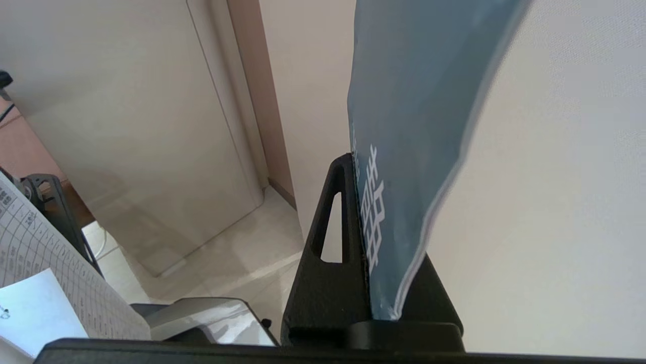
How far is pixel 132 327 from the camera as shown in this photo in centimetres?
42.4

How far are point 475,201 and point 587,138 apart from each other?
0.122 m

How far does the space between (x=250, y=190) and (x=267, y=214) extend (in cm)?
9.5

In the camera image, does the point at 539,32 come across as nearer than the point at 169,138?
Yes

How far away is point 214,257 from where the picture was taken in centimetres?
101.2

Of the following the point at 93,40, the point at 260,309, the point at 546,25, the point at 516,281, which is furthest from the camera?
the point at 260,309

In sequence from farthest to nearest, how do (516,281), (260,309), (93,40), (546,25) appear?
(260,309), (93,40), (516,281), (546,25)

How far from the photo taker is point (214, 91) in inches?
32.34

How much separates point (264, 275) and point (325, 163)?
0.555 meters

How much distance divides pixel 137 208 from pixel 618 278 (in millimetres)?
904

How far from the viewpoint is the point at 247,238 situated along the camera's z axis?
1.043 m

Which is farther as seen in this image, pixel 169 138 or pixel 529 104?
pixel 169 138

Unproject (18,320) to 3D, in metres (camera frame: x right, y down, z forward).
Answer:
(-0.191, 0.089, 0.208)

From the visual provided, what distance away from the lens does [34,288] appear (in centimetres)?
20.5

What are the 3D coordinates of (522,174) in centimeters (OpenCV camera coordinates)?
(17.2, -0.5, 27.7)

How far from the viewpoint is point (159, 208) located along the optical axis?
87.1cm

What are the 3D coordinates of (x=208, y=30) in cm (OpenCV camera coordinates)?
(-25.7, -34.2, 74.8)

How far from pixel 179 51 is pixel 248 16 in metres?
0.169

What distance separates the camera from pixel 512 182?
0.289m

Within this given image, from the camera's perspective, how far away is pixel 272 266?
0.975m

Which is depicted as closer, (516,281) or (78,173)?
(516,281)

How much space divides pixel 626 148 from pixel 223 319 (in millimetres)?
693

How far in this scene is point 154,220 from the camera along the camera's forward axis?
0.876 m
